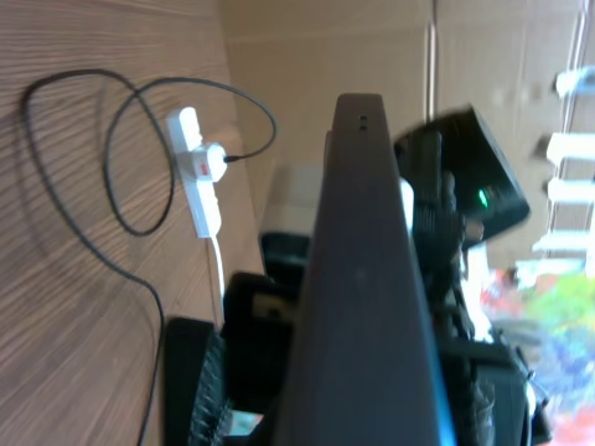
> Let me know the depth of the point at [67, 150]. In cm, please. Round it.
Roughly 39 centimeters from the viewpoint.
> What's the z-distance of the point at [264, 32] from the camera in cm? Round it.
The point at [264, 32] sits about 85 centimeters away.
> How far is the point at [60, 410] from me, looking through this camera in cm? Round it.
36 centimeters or so.
> Which is further into the scene, the point at [193, 306] or the point at [55, 299]?
It's the point at [193, 306].
> I'd like the distance from the camera to the point at [299, 91]. In cm, please. Round it.
Somewhere near 89 centimeters.
